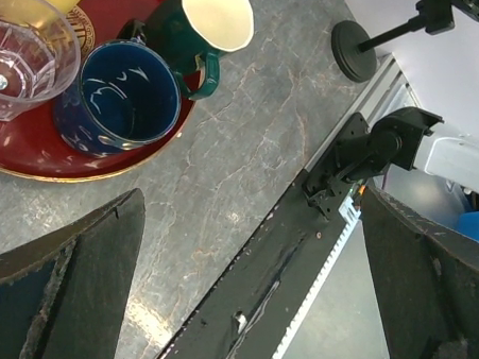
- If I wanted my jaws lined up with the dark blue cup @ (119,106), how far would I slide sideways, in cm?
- Left: 13.4 centimetres
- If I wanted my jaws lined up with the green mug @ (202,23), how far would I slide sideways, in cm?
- Left: 4.8 centimetres
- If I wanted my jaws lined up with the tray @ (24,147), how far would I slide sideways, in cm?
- Left: 19.6 centimetres
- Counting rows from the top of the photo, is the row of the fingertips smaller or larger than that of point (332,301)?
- Smaller
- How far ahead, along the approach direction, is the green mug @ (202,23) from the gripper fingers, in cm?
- 25.0 centimetres
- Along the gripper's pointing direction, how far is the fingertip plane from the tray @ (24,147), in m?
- 0.143 metres
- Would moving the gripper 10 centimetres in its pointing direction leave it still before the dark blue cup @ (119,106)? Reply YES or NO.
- YES
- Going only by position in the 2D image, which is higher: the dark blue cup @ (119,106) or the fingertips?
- The dark blue cup @ (119,106)
